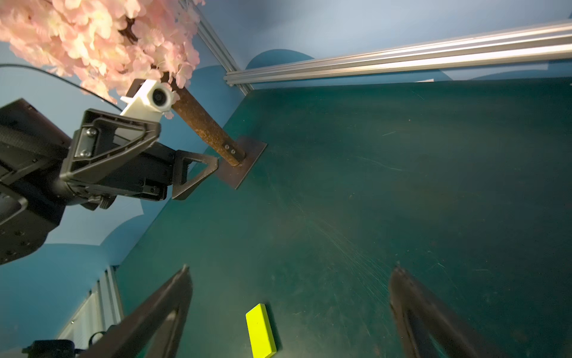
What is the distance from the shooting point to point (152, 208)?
695 mm

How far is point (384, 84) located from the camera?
46.1 centimetres

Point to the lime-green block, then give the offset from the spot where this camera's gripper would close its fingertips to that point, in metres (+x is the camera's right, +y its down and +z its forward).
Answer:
[260, 331], offset (-0.037, 0.170, 0.201)

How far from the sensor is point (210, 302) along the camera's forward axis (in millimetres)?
380

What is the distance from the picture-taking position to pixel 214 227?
0.485m

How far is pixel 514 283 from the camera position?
0.210m

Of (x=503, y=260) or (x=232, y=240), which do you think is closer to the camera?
(x=503, y=260)

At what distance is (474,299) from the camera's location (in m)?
0.218

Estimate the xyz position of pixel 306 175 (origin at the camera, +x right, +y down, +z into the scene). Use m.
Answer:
(0.046, 0.007, 0.431)

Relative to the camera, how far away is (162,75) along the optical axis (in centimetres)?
36.1

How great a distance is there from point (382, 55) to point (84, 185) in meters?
0.490

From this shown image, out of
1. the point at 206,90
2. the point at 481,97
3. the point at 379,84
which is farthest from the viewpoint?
the point at 206,90

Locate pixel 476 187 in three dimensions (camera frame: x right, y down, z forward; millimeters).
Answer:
(259, 20, 271)

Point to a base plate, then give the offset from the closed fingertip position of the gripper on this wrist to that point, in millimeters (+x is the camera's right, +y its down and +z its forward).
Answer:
[242, 160], offset (-121, -81, 465)

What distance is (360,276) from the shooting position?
0.927 ft

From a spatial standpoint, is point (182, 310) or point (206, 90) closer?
point (182, 310)

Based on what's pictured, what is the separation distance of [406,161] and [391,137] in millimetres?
58

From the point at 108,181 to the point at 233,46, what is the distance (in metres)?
0.655
